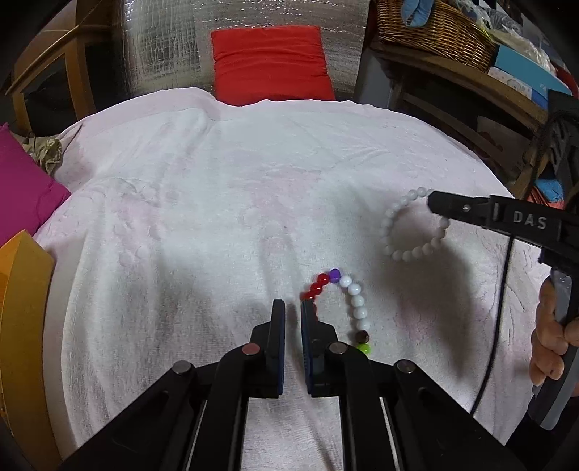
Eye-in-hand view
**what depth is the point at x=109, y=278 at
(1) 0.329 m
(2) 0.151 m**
(2) 0.151 m

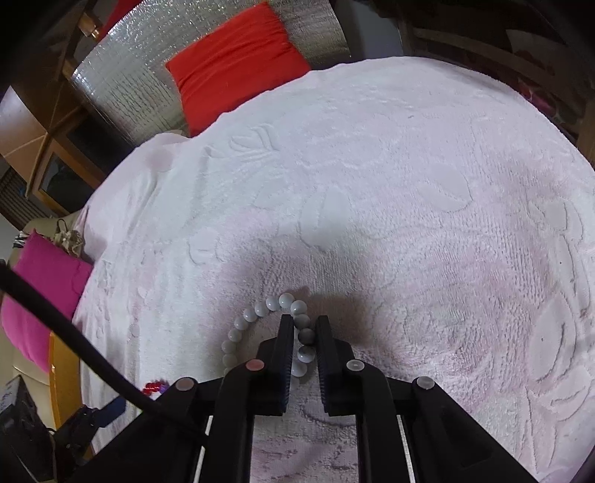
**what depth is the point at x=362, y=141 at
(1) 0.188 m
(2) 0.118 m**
(1) 0.188 m

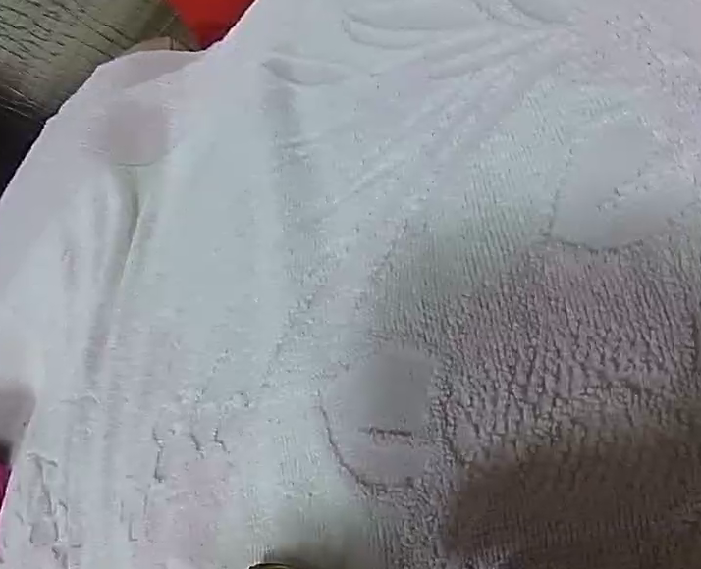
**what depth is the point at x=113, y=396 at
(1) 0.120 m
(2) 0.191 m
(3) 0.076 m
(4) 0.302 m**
(4) 0.302 m

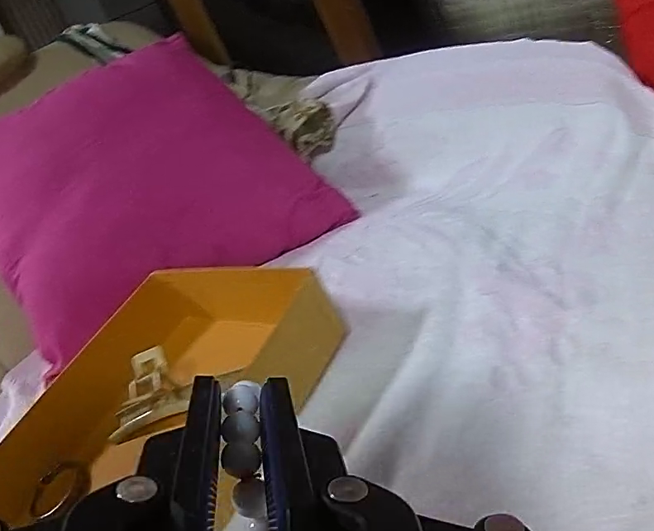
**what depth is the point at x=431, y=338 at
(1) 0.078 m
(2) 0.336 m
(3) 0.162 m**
(2) 0.336 m

